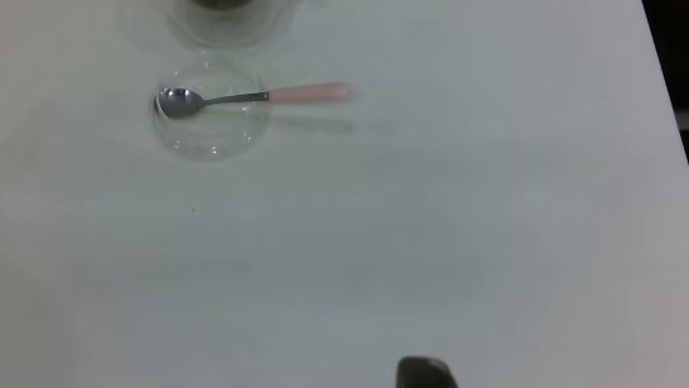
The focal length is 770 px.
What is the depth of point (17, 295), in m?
0.492
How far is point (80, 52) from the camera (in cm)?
58.2
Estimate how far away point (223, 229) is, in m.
0.508
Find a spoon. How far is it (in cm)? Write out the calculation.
Pixel: (179, 103)
Opposite edges: (154, 103), (346, 97)
Size in the image = sqrt((346 - 154)^2 + (103 - 97)^2) = 192 px
Physical size ≈ 13.9 cm
Depth = focal length * physical size / size in the image = 770 * 13.9 / 192 = 55.7 cm
